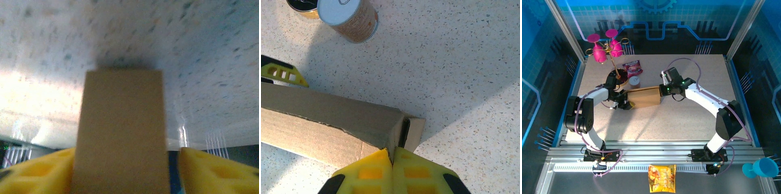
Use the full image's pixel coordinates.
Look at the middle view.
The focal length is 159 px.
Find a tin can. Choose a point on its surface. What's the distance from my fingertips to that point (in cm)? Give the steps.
Where the fingertips would meet: at (393, 157), depth ≈ 9.3 cm
Tin can: at (352, 18), depth ≈ 22.2 cm
Ahead = object depth - fingertip depth = 22.2 - 9.3 = 12.9 cm
Right of the fingertips ≈ -5.6 cm
Down from the fingertips ≈ -14.8 cm
Total distance = sqrt(ahead^2 + right^2 + down^2) = sqrt(12.9^2 + (-5.6)^2 + (-14.8)^2) = 20.4 cm
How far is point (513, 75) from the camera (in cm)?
20.2
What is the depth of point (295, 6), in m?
0.310
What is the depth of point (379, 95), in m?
0.256
